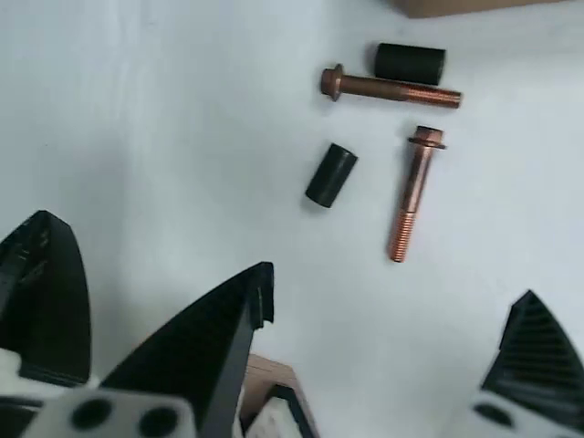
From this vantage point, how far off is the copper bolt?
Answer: 21.7 cm
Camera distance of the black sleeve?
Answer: 20.7 cm
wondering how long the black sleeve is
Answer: 3.5 cm
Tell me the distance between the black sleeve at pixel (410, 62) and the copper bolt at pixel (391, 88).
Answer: 1.6 cm
